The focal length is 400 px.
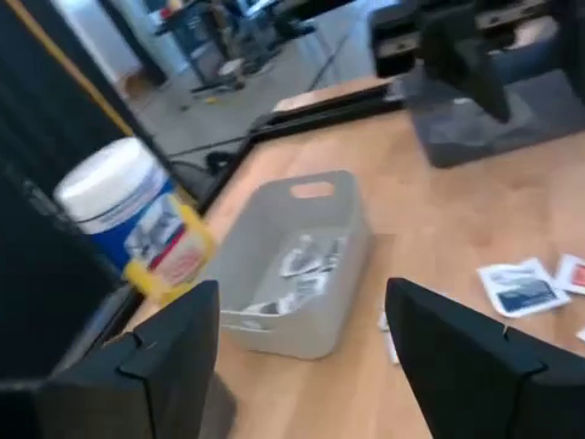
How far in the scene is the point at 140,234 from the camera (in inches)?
15.84

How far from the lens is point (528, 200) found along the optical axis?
1.323ft

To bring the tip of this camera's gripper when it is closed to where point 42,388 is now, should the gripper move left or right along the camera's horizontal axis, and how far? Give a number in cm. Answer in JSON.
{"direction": "left", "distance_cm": 2.5}

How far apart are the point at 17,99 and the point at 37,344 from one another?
3.003 feet

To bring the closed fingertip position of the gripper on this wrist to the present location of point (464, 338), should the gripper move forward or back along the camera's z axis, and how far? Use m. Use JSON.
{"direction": "back", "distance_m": 0.036}

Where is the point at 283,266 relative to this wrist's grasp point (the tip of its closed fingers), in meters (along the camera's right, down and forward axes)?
(-0.014, 0.036, 0.366)

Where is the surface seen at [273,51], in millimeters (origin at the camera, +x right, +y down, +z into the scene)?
(-218, -1860, 4380)

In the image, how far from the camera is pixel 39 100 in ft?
4.633

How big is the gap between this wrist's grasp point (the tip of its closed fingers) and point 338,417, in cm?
25.0

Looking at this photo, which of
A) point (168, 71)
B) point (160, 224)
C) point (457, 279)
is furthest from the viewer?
point (168, 71)

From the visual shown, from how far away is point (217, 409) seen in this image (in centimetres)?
33.7

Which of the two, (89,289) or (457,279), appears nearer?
(457,279)

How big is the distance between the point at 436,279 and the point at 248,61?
14.403ft

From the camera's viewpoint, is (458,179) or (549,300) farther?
(458,179)

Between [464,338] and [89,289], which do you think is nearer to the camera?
[464,338]

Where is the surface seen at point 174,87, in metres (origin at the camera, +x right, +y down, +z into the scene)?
(-1.506, -1.687, 4.934)

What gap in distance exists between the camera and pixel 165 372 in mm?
64

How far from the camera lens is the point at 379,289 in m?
0.397

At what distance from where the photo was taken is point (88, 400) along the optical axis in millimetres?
41

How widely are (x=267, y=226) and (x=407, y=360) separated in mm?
411

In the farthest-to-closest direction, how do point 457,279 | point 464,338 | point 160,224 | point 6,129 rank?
point 6,129
point 160,224
point 457,279
point 464,338

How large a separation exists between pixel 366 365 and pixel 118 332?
1.184 feet

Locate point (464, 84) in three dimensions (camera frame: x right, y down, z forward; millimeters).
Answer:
(117, -92, 278)

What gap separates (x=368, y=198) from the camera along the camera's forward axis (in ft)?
1.691

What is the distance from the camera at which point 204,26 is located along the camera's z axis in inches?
175.10

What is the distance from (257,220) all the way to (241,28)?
4.658 meters
